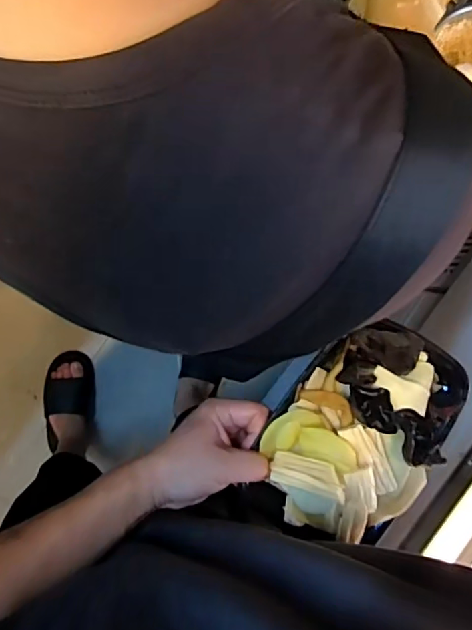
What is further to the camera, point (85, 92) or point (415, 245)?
point (415, 245)

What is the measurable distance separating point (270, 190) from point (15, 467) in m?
1.577

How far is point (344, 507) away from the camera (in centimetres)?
46.3

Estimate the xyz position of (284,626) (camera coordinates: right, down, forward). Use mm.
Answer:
(27, 176, 309)

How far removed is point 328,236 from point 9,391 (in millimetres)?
1584

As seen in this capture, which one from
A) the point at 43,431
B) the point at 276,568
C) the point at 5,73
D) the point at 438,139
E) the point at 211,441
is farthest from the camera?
the point at 43,431

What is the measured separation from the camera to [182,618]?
329 millimetres

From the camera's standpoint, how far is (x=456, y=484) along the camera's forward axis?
696 millimetres

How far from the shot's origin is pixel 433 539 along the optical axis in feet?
2.237

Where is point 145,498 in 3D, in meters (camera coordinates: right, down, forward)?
(-0.077, 0.156, 0.462)

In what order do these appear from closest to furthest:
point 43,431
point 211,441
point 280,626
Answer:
1. point 280,626
2. point 211,441
3. point 43,431

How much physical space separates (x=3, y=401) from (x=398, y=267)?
1.600m

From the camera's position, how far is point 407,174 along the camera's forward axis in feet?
0.651

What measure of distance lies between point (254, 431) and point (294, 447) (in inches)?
1.54

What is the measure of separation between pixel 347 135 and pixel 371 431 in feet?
1.092

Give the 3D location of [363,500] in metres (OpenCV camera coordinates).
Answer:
(0.108, 0.156, 0.458)

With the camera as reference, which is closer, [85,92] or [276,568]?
[85,92]

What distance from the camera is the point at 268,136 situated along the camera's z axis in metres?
0.176

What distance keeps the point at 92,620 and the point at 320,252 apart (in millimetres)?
283

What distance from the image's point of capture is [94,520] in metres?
0.447

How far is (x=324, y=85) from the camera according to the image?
182 mm

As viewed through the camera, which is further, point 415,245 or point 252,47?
point 415,245

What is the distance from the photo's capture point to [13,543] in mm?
429
